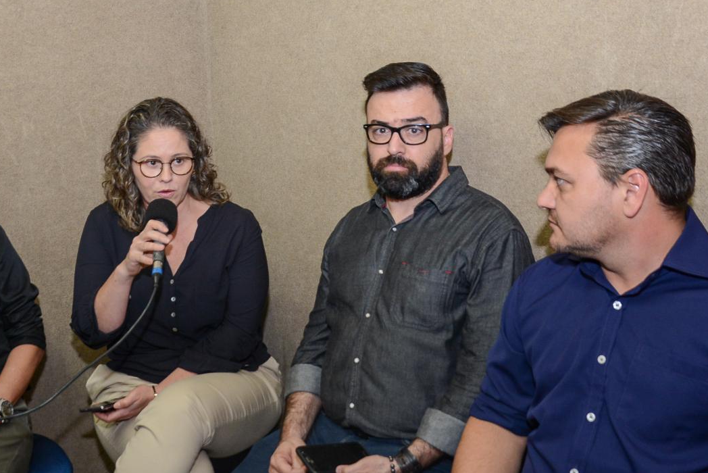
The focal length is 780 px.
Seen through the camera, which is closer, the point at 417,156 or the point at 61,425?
the point at 417,156

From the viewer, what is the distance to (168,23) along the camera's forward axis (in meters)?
3.23

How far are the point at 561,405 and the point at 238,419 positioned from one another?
1.14 metres

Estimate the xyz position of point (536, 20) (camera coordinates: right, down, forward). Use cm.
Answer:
(49, -58, 210)

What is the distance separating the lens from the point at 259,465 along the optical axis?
85.8 inches

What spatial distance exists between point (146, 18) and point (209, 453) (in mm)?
1793

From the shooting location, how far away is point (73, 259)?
3.06m

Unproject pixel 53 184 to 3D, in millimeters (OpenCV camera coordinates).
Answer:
(-1167, -201, 2977)

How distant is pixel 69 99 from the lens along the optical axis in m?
2.98

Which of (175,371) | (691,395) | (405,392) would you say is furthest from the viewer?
(175,371)

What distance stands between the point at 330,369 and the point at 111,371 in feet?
2.89

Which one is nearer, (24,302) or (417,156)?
(417,156)

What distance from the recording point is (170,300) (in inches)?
102

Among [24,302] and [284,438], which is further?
[24,302]

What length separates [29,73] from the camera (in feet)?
9.42

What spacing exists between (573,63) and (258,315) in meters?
1.28

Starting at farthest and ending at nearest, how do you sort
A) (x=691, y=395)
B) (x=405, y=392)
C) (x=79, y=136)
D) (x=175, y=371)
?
(x=79, y=136) → (x=175, y=371) → (x=405, y=392) → (x=691, y=395)

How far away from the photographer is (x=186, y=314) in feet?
8.46

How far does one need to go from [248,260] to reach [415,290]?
756 millimetres

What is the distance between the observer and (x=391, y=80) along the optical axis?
2.20m

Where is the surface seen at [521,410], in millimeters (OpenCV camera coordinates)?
(376, 392, 1764)

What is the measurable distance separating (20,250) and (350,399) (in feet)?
5.03

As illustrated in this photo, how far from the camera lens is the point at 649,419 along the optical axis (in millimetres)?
1488
